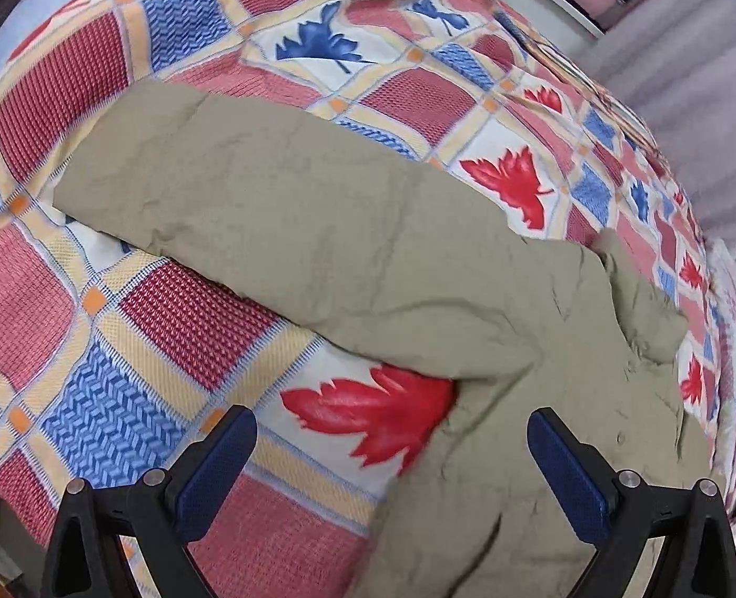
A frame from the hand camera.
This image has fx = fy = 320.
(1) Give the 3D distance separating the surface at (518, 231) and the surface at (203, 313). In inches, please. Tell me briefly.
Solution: The surface at (518, 231) and the surface at (203, 313) sit about 12 in from each other.
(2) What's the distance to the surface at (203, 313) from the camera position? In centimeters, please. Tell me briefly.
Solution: Along the camera's viewing axis, the surface at (203, 313) is 18 cm out.
